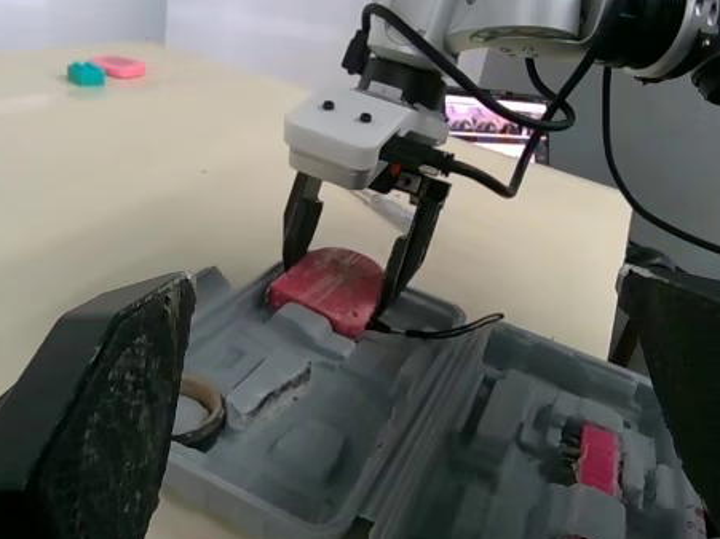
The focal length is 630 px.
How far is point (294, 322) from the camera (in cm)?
33.7
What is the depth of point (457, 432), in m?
0.283
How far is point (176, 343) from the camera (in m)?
0.093
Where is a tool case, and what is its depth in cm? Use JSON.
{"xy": [471, 442], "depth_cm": 28.0}
